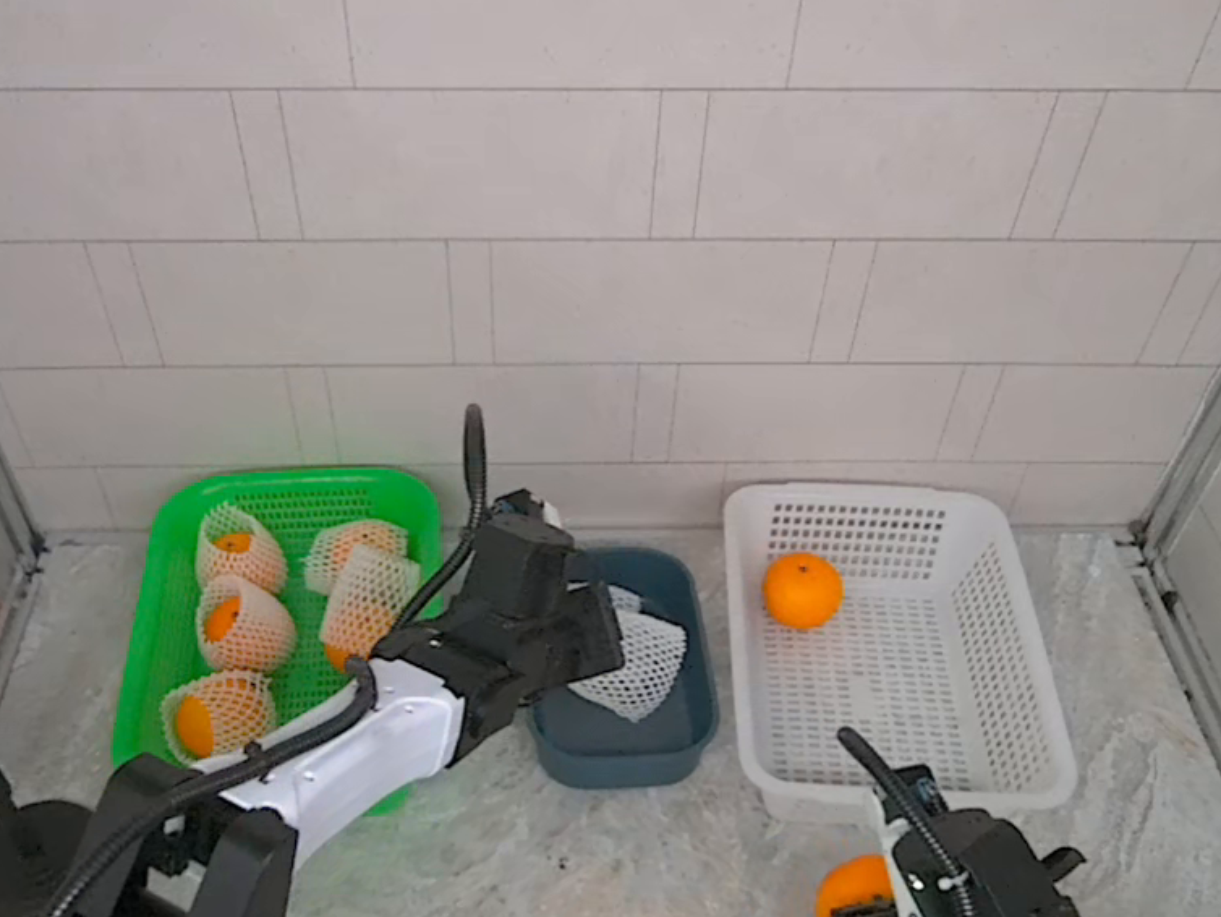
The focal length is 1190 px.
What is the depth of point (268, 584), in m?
1.122
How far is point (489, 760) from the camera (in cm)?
105.3
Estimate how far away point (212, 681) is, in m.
1.007
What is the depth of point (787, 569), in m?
1.129
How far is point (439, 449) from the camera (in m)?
1.192
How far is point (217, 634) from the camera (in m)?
1.046
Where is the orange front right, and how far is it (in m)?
(802, 590), 1.122 m
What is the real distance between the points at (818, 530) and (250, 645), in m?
0.543
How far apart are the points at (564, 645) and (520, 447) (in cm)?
40.7
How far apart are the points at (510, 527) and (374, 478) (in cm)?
39.6
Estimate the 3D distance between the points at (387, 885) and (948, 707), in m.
0.525
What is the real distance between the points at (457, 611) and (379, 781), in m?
0.152
